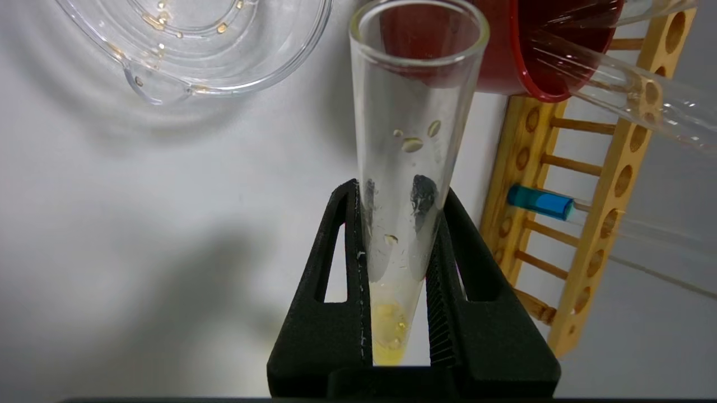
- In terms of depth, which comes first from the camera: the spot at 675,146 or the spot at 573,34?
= spot at 573,34
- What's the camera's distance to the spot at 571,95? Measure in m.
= 0.158
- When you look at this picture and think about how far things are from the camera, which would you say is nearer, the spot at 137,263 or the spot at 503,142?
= spot at 137,263
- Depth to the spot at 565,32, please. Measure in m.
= 0.164
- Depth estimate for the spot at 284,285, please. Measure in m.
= 0.214
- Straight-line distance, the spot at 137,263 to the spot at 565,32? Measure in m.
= 0.219
